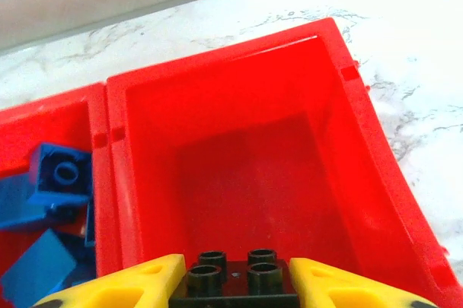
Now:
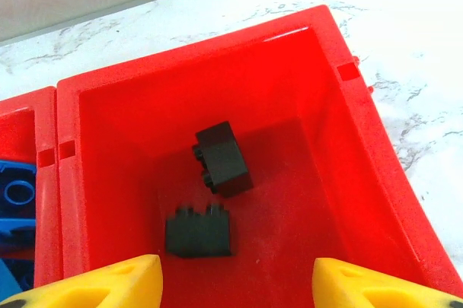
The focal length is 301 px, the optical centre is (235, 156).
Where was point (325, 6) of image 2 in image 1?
[331, 18]
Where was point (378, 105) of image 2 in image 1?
[375, 103]
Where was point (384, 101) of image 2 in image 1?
[382, 99]
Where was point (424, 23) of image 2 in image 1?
[419, 31]
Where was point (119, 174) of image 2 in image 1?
[154, 158]
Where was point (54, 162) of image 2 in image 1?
[106, 146]
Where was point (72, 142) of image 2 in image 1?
[121, 130]
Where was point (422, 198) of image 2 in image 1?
[412, 184]
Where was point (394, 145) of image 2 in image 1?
[389, 138]
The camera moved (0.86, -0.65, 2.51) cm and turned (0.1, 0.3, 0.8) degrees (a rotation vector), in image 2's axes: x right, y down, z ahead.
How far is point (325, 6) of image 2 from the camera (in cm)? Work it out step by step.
In image 1: (331, 18)
Lens distortion: small
Without the rotation = (331, 18) rotated by (-0.1, -0.3, -0.8) degrees = (327, 18)
Parallax in y = 18 - 6 = 12 px
Pixels from centre = 18 - 156 = -138 px
Depth = (focal length × move down - pixels from centre × move ahead) / parallax = (301 × (-0.65) - (-138) × 2.51) / 12 = (-195.65 - (-346.38)) / 12 = 150.73 / 12 = 12.6 cm
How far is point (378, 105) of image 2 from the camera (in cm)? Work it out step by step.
In image 1: (375, 103)
Lens distortion: small
Without the rotation = (375, 103) rotated by (-0.1, -0.3, -0.8) degrees = (372, 102)
Parallax in x = 372 - 378 = -6 px, too small to triangulate
Depth by eye ≈ 19.0 cm
